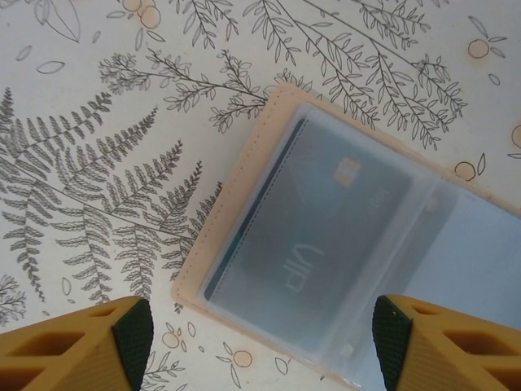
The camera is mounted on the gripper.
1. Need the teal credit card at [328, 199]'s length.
approx. 91 millimeters
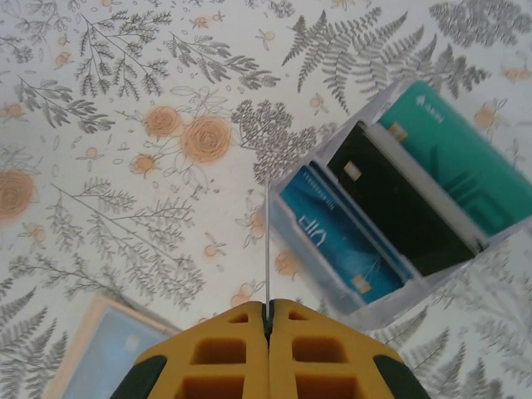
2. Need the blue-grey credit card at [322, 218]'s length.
approx. 86 millimeters
